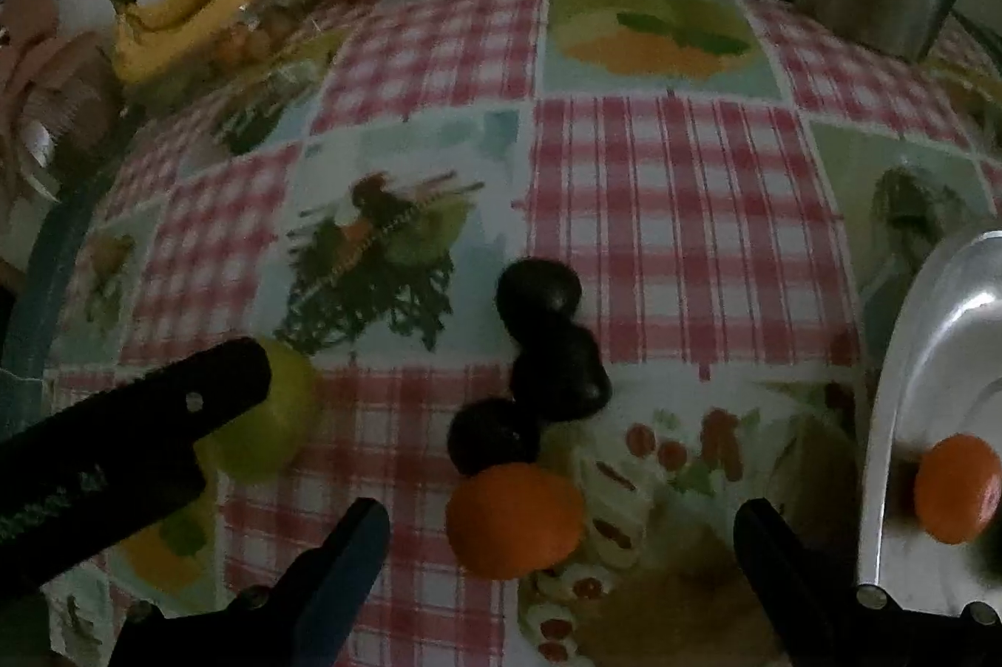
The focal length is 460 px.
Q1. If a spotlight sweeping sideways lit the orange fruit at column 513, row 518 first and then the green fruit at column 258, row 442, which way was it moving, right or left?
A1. left

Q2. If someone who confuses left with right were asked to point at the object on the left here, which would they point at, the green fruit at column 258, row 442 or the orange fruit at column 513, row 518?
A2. the orange fruit

